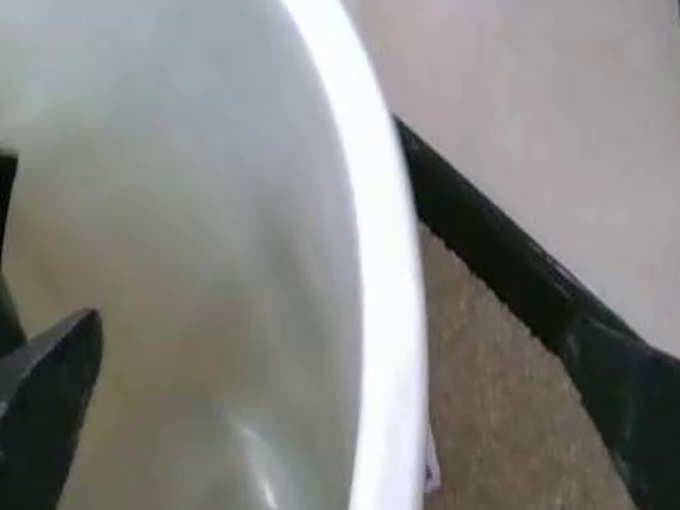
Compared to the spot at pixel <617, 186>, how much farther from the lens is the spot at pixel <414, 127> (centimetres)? 10.6
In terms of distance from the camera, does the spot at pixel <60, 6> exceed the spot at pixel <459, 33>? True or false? false
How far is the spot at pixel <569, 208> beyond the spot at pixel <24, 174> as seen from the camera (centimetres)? 12.6
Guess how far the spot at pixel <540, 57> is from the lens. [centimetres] 28.0
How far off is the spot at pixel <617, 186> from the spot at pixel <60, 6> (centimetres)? 24.4
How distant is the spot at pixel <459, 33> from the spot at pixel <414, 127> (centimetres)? 7.8
